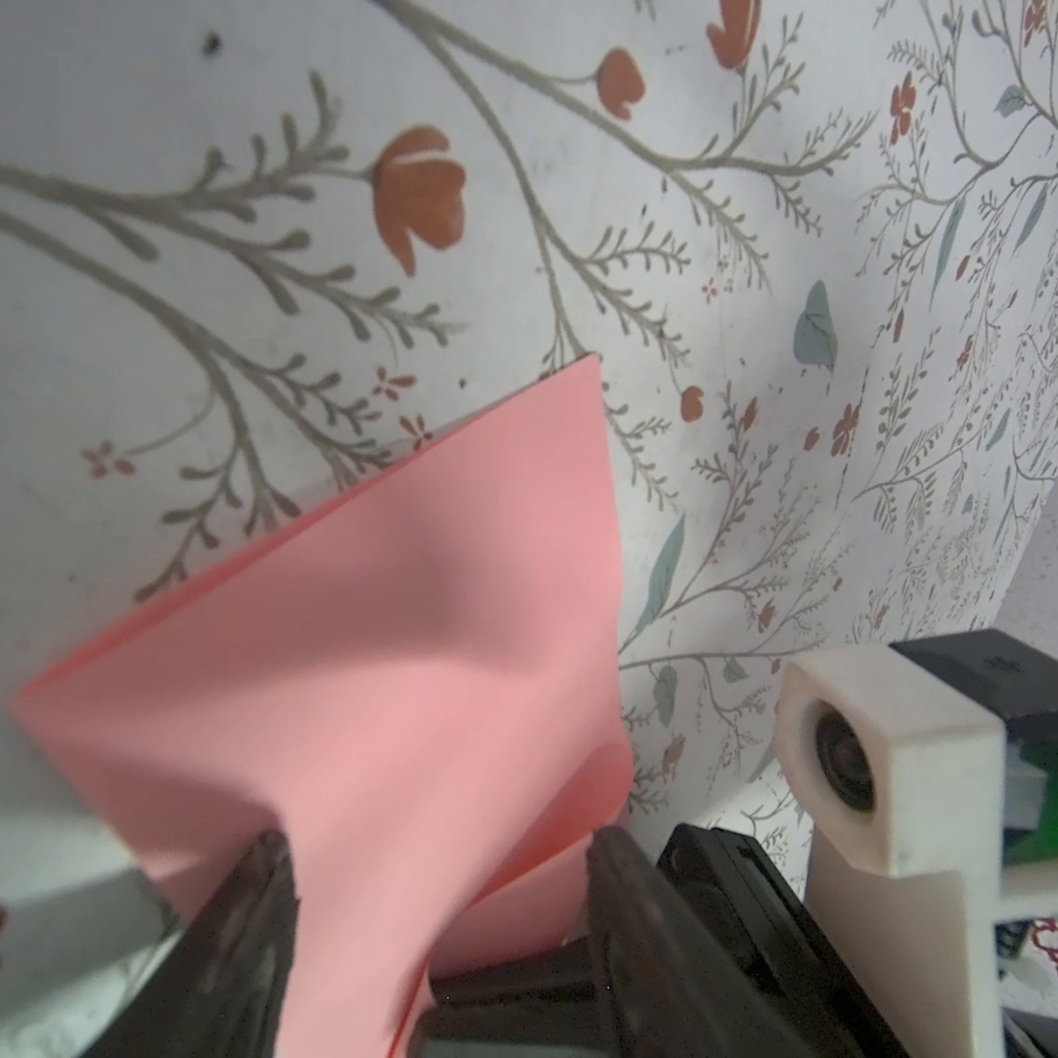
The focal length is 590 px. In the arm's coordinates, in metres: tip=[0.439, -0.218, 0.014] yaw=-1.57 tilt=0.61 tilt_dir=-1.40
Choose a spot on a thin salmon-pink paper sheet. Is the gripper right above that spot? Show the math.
Thin salmon-pink paper sheet: pixel (364, 692)
Spot straight below the gripper: (386, 794)
Error right in the picture ≈ -0.004 m
Error up in the picture ≈ 0.022 m
Picture right, in the arm's axes = (cos(yaw), sin(yaw)) = (cos(-1.57), sin(-1.57)) = (0.001, -1.000)
Picture up, in the arm's axes = (-sin(yaw), cos(yaw)) = (1.000, 0.001)
Move = error right × picture right + error up × picture up = -0.004 × (0.001, -1.000) + 0.022 × (1.000, 0.001) = (0.022, 0.004) m
Goal = tip + move = (0.439, -0.218) + (0.022, 0.004) = (0.461, -0.214) m
Length of the move = √(0.022² + 0.004²) = 0.022 m
Lined up (within 0.02 m)? 0.022 ≥ 0.02, so no
